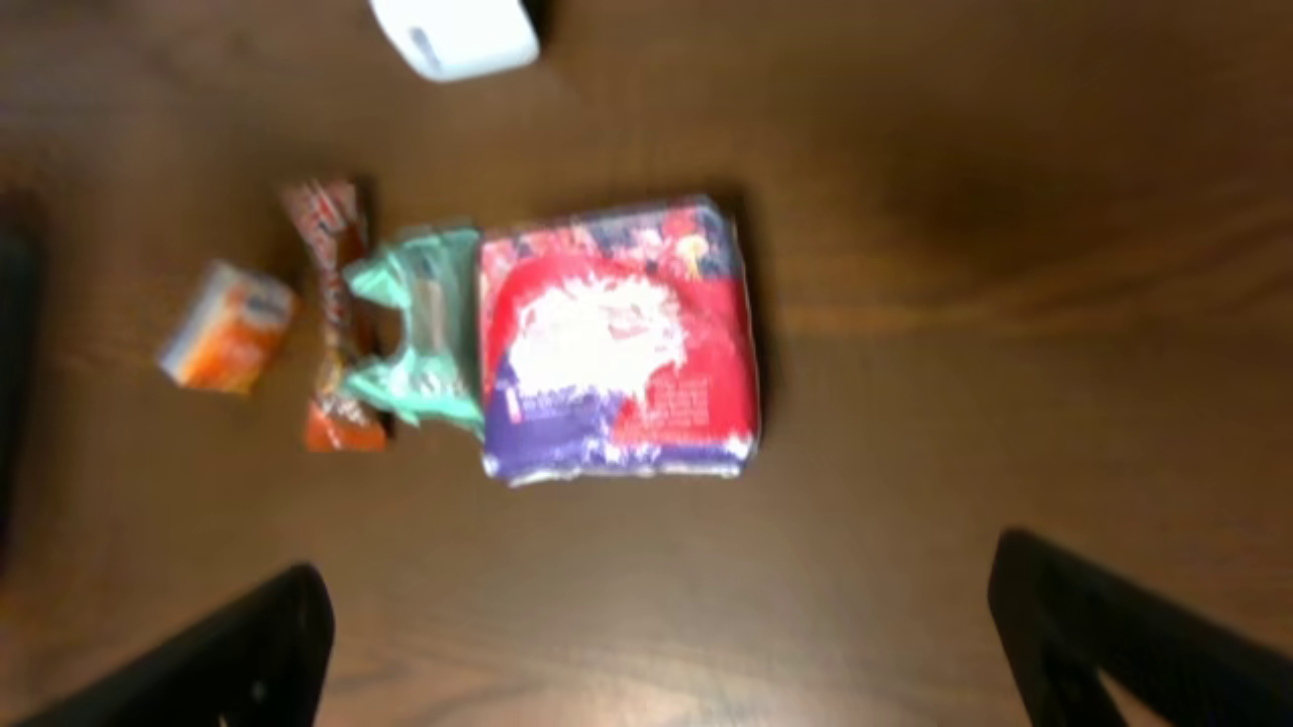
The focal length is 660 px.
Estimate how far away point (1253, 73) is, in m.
0.301
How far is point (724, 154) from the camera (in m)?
0.367
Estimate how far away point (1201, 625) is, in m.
0.066
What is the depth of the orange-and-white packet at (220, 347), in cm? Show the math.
Physical span ≈ 7.7 cm
Opposite edges: (197, 388), (261, 276)
Span in pixels = √((261 − 197)² + (388 − 276)²) = 129 px
Distance = focal length × physical span / span in pixels = 660 × 7.7 / 129 = 39.4 cm
